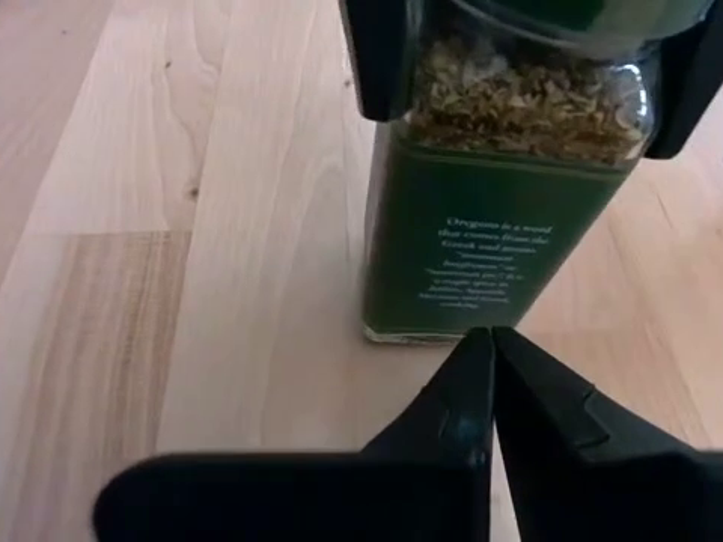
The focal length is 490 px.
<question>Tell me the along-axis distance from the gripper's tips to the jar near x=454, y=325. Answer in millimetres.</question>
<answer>11 mm</answer>
